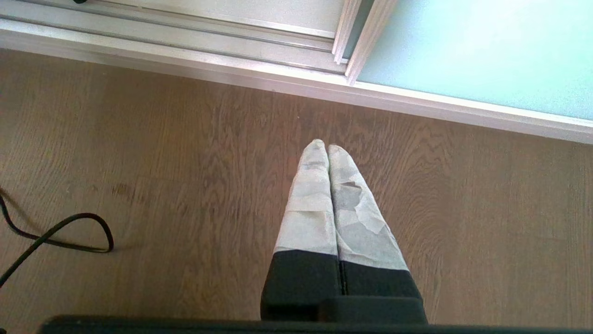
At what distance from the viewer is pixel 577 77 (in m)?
0.439

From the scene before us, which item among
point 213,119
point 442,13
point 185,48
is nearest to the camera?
point 442,13

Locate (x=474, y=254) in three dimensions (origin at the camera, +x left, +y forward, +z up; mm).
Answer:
(-374, 625, -183)

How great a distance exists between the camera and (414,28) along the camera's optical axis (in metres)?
0.387

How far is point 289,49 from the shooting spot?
576 millimetres

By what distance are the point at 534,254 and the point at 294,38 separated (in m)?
0.679

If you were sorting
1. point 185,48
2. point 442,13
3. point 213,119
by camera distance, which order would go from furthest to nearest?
1. point 213,119
2. point 185,48
3. point 442,13

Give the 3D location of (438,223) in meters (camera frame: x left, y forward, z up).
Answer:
(-0.299, 0.629, -0.117)

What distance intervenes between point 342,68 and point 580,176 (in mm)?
592

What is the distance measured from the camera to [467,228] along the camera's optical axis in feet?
2.069

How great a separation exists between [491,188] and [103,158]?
0.827 meters

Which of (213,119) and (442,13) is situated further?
(213,119)

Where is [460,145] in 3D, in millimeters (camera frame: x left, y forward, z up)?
(-357, 650, 50)

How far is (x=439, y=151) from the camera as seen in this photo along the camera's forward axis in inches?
25.42

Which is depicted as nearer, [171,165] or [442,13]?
[442,13]

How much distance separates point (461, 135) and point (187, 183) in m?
0.597

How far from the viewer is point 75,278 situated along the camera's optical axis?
576 millimetres

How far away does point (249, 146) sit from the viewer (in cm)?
62.3

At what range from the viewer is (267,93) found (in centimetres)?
63.6

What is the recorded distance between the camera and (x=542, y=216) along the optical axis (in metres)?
0.643

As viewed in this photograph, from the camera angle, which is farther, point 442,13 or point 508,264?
point 508,264

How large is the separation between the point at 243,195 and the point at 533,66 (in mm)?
530

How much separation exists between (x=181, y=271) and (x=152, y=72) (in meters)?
0.419
